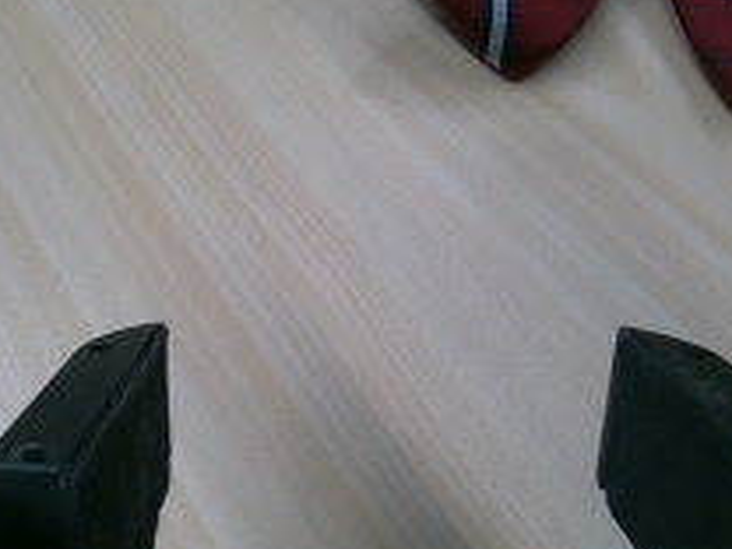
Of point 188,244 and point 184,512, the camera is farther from point 188,244.
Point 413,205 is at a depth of 17.2 cm.
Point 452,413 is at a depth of 15.2 cm.
